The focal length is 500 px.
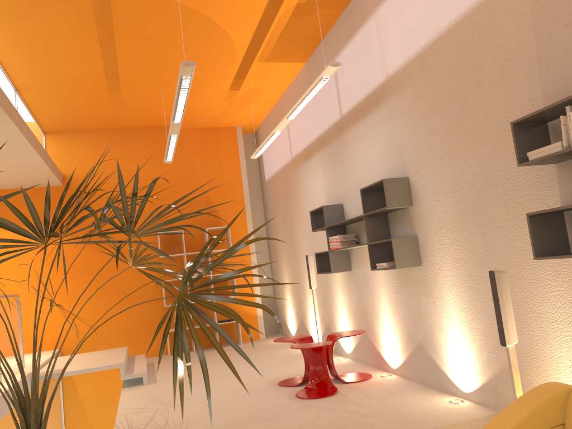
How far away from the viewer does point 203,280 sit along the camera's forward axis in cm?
853

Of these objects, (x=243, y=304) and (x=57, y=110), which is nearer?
(x=243, y=304)

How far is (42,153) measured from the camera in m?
6.46

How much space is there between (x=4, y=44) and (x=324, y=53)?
3514 millimetres

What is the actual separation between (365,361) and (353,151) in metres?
2.35

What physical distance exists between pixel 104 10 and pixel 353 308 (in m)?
4.11

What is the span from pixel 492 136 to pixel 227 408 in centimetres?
316

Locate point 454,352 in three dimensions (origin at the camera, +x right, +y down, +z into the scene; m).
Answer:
(1.35, 1.10, 3.95)

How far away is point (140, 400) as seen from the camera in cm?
514

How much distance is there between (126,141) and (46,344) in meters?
3.53

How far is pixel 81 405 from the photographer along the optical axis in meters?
7.75

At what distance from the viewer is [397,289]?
4750 millimetres

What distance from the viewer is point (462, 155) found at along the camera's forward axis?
365 cm

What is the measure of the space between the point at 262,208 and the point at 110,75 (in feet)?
13.4

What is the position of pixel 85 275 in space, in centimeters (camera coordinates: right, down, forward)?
(-325, 99, 803)

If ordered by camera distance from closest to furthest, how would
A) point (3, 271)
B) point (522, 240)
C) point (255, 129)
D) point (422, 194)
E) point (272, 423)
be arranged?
point (522, 240) → point (272, 423) → point (422, 194) → point (3, 271) → point (255, 129)

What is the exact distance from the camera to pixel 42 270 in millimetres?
2608

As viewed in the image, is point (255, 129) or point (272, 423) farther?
point (255, 129)

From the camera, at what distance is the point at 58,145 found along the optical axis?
26.8 ft

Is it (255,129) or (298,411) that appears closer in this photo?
(298,411)

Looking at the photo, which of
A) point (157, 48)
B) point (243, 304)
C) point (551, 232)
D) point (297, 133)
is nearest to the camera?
point (243, 304)

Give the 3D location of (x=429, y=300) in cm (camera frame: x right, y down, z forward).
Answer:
(123, 73, 423)

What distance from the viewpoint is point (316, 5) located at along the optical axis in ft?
17.0
